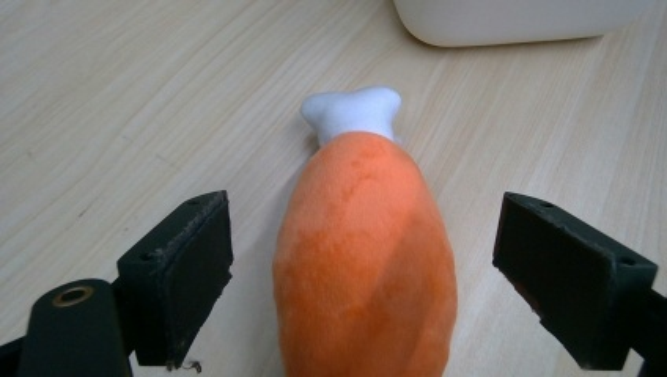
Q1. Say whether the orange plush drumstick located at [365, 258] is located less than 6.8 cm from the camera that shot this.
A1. no

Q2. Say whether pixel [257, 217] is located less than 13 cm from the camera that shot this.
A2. no

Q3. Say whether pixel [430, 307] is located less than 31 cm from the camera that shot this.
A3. yes

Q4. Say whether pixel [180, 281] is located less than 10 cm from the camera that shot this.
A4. yes

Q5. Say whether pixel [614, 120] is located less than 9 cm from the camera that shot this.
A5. no

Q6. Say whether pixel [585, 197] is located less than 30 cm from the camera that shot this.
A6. yes

